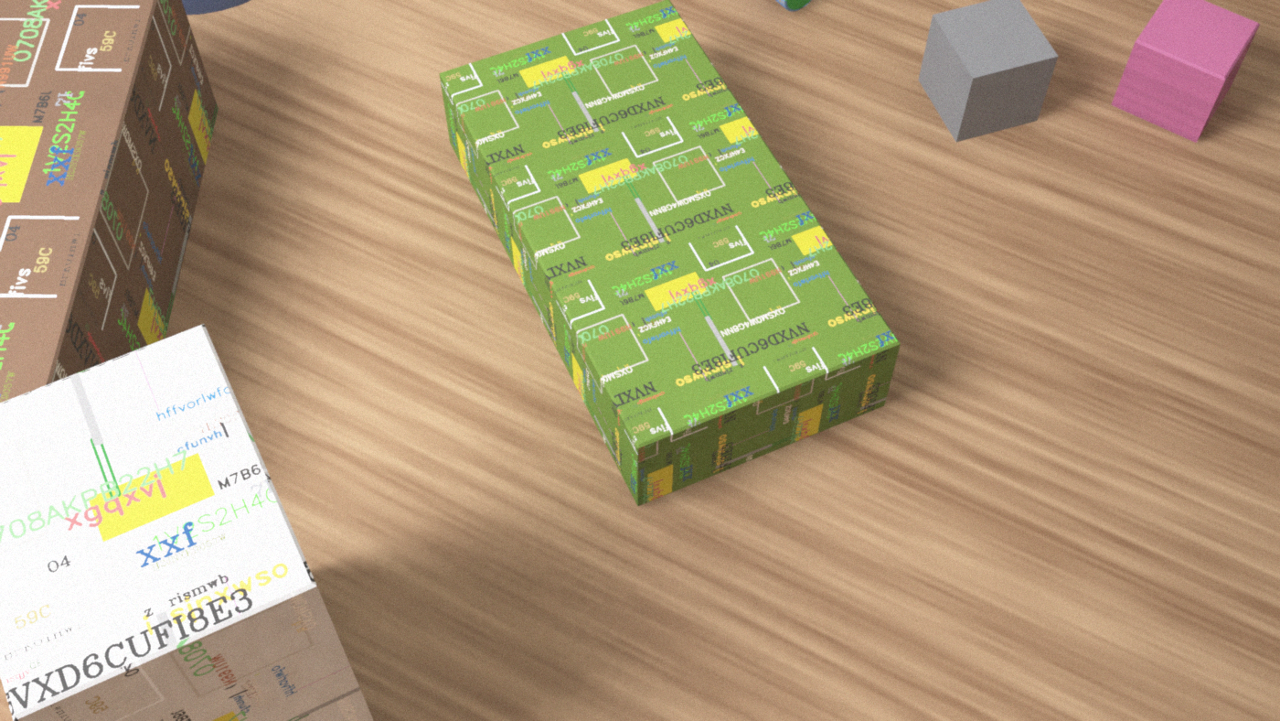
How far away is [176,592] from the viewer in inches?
12.29

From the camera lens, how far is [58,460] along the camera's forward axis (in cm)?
32.9

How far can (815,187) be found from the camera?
0.547 meters

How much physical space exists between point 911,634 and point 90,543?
242 millimetres

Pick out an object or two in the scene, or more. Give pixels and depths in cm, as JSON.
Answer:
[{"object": "block", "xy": [986, 68], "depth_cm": 53.3}, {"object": "box", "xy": [665, 250], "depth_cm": 48.2}]

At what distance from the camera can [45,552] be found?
0.317 metres

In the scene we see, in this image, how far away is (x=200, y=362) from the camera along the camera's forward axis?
0.344m

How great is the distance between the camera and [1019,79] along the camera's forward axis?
1.771ft

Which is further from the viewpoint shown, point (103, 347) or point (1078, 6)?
point (1078, 6)

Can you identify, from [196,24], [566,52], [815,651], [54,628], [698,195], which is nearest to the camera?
[54,628]

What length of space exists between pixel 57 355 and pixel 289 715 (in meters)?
0.132

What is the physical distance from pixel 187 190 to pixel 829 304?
0.763ft

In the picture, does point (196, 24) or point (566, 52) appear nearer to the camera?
point (566, 52)

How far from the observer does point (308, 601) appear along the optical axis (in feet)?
1.041

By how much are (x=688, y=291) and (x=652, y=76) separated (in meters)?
0.094

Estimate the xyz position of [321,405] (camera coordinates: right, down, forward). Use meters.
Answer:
(-0.106, 0.015, 0.494)

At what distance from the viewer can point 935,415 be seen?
1.616ft

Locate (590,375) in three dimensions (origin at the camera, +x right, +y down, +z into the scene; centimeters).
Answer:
(-1.6, 0.5, 46.9)
